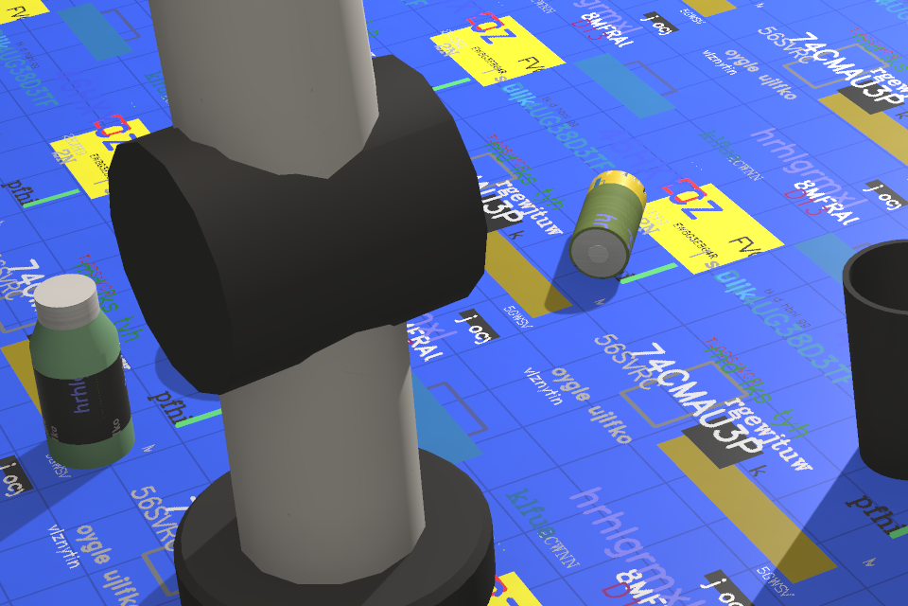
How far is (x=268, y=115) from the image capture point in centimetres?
97.9

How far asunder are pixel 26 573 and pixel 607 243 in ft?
1.191

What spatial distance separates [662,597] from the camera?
1.128 meters

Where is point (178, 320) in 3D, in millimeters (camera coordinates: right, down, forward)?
(-113, 7, 1033)

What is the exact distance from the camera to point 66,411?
4.010 feet

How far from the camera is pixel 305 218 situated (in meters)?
0.990

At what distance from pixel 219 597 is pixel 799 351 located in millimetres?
352

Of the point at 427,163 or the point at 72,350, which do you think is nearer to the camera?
the point at 427,163

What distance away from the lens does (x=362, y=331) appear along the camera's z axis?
1036 mm

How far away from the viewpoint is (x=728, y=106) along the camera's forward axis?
4.949 feet

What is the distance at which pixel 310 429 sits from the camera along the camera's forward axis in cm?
105.2

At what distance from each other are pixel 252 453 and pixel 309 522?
0.130 ft

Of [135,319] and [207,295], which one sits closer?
[207,295]

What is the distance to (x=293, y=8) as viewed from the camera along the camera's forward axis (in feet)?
3.164

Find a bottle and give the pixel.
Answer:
[79,375]

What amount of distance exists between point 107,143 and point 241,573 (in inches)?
18.96

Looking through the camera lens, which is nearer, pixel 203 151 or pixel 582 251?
pixel 203 151

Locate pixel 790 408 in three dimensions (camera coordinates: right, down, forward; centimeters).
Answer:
(16.6, 5.2, 124.4)
